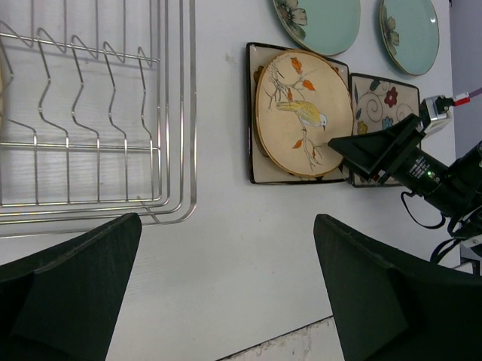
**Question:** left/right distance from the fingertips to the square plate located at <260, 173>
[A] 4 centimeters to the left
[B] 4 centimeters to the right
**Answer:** B

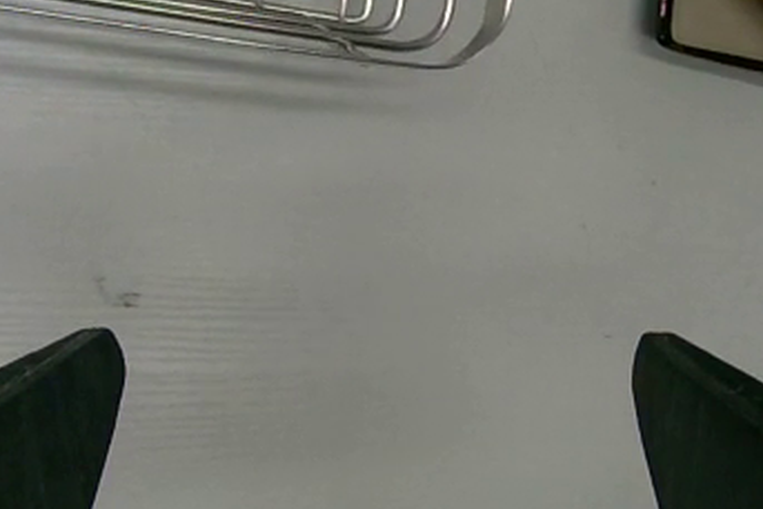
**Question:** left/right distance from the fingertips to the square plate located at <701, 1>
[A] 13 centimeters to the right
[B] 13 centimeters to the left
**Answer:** A

